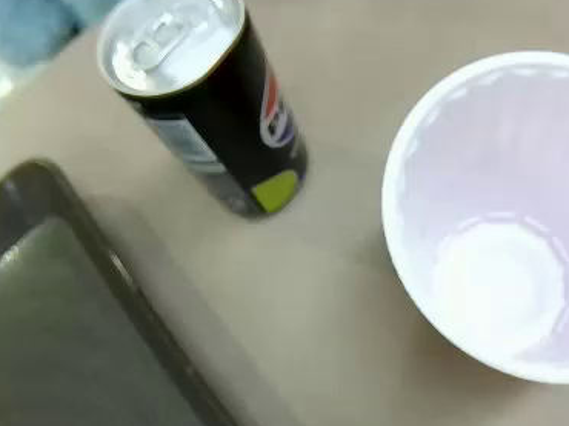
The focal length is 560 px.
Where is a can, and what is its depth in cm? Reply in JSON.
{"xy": [206, 89], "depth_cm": 16.2}
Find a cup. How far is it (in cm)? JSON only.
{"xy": [548, 220], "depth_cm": 23.1}
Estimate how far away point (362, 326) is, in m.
0.244
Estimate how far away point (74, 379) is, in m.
0.258
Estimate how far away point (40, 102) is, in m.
0.304
